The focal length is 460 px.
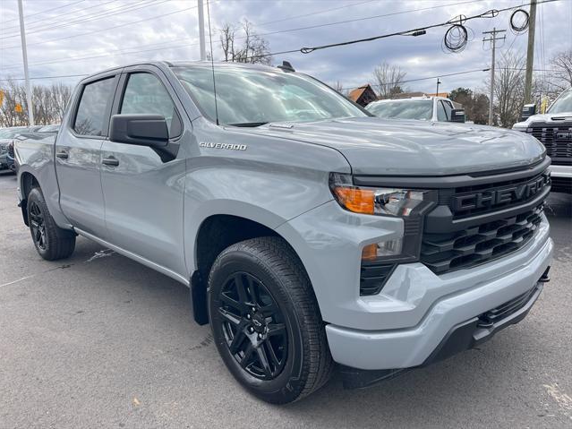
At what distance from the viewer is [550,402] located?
7.94ft

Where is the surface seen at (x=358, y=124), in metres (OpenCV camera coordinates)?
(0.43, -0.53, 2.72)

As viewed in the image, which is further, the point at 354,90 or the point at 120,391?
the point at 354,90

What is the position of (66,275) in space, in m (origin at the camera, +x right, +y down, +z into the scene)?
(-2.25, 0.62, 4.70)

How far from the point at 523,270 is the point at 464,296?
1.71 feet

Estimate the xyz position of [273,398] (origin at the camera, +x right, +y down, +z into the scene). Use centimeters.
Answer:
(-7, 96, 239)

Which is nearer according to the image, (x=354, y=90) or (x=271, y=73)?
(x=271, y=73)

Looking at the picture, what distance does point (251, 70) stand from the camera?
138 inches

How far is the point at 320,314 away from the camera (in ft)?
6.92

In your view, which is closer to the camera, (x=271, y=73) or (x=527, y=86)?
(x=271, y=73)

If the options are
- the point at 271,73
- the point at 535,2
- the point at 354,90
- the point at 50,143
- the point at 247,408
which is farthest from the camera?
the point at 354,90

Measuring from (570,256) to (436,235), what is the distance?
12.4ft

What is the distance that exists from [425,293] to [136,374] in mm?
1850

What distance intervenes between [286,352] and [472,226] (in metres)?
1.06

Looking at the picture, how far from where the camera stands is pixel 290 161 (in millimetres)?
2145

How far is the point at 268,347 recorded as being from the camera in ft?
7.86

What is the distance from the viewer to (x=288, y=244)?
2240 millimetres

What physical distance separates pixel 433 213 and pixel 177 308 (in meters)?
2.55

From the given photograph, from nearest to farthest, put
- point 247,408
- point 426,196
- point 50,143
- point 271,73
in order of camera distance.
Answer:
1. point 426,196
2. point 247,408
3. point 271,73
4. point 50,143

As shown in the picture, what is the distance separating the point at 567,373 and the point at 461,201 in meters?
1.51

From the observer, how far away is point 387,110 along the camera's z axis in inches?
359

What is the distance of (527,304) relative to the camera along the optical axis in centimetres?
242

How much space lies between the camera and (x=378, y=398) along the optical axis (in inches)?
99.4
